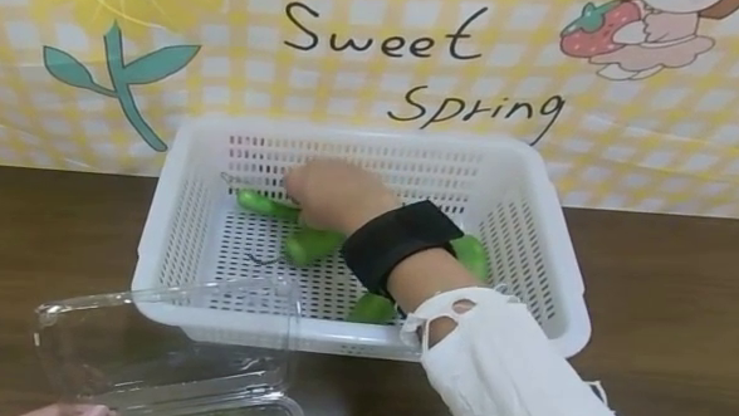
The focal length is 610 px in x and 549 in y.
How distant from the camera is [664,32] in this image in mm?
552

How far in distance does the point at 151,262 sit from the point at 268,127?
224mm

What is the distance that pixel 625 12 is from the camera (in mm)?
539

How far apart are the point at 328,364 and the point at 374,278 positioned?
133mm

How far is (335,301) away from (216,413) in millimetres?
179

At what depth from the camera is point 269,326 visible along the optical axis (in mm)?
422

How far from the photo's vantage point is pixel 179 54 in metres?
0.525

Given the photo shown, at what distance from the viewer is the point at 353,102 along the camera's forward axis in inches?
23.40

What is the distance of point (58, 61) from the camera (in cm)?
50.2

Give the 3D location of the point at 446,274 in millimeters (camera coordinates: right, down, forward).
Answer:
(49, 49, 415)

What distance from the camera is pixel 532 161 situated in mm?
625

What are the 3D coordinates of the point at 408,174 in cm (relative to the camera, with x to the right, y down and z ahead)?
(3.8, -3.6, 66.2)

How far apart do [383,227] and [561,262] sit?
17.5 cm

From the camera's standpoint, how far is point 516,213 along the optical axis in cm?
61.7

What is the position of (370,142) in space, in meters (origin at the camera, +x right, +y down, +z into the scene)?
(-0.001, -0.071, 0.640)

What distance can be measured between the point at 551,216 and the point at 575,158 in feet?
0.461

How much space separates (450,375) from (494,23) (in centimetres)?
31.4

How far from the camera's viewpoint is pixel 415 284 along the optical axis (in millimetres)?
420
